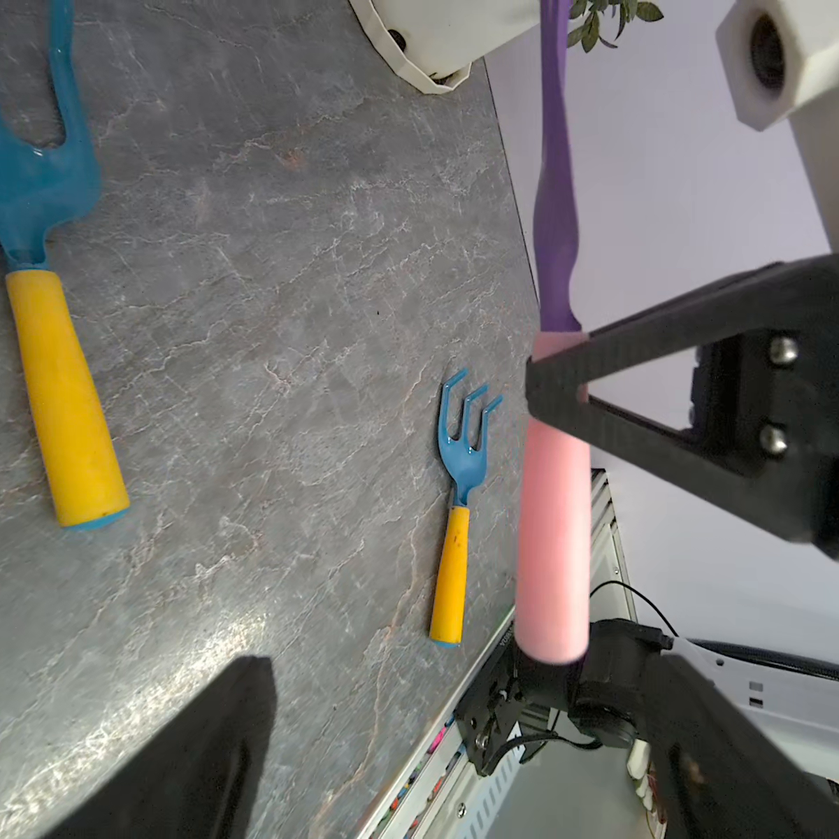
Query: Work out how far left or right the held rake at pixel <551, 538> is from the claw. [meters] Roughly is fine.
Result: right 0.03 m
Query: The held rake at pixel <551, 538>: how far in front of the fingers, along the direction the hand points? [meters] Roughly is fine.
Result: 0.04 m
